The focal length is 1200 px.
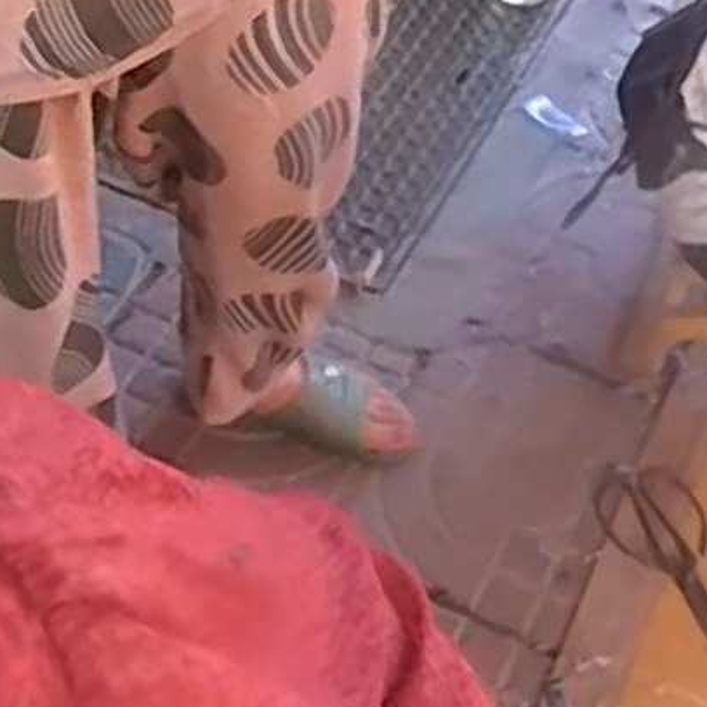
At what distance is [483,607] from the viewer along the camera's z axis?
106.5 cm

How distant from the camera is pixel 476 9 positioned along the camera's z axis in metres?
1.61

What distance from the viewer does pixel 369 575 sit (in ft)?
1.47

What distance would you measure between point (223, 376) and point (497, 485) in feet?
1.07

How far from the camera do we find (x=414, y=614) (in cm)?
45.1

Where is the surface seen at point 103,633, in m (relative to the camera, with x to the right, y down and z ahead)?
(-0.042, 0.047, 0.201)

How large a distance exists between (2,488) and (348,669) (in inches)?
9.47

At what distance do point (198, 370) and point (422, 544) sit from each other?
0.29m

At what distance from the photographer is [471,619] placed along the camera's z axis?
1.06m

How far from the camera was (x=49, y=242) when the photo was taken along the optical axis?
1.949ft

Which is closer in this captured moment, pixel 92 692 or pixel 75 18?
pixel 92 692

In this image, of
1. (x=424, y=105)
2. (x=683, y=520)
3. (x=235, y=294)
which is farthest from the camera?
(x=424, y=105)

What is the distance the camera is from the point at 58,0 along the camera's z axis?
0.50 m

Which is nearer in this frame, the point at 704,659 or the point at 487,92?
the point at 704,659

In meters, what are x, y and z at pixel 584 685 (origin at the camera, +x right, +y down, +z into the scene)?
(0.193, 0.277, 1.027)

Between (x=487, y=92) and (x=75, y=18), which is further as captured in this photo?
(x=487, y=92)

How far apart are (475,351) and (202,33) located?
0.70m

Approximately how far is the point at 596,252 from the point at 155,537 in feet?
3.74

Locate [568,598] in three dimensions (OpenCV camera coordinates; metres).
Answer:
(0.189, 0.215, 1.076)

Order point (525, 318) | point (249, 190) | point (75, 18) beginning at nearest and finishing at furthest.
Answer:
point (75, 18), point (249, 190), point (525, 318)

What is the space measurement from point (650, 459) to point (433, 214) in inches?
14.99

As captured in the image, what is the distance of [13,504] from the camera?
19.1 cm

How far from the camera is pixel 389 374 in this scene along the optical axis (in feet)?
4.00
